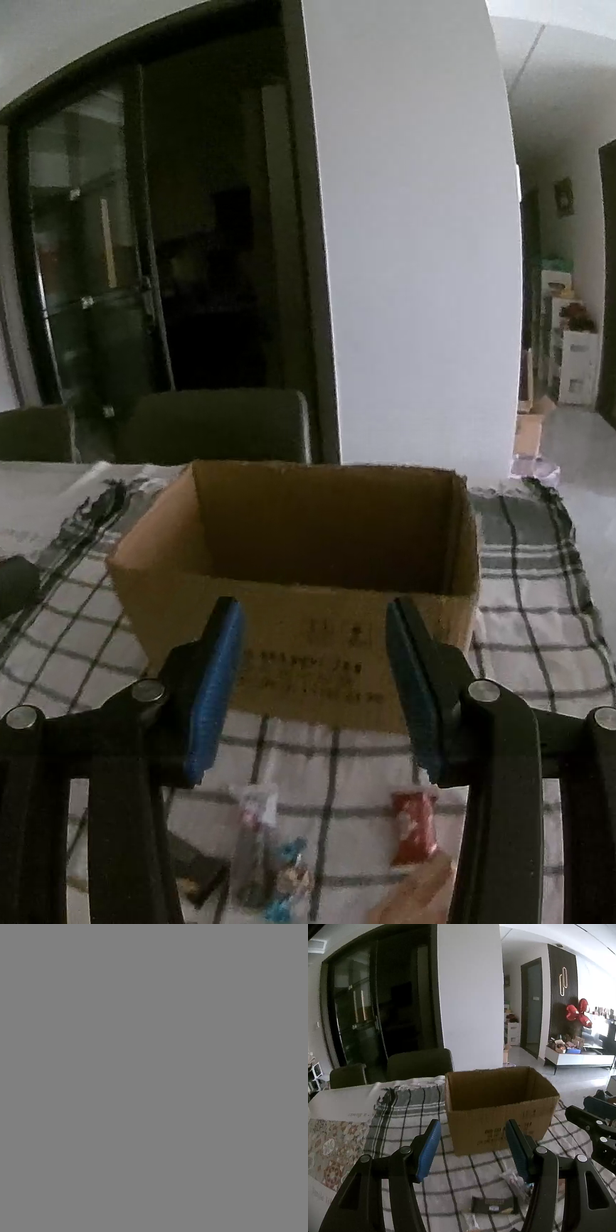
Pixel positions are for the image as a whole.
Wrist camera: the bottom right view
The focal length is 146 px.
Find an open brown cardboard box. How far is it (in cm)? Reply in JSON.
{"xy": [498, 1113], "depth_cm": 25.1}
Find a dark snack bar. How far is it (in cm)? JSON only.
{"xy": [491, 1204], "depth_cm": 20.5}
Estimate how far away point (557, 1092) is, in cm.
27.1
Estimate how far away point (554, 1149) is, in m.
0.31
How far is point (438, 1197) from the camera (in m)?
0.23
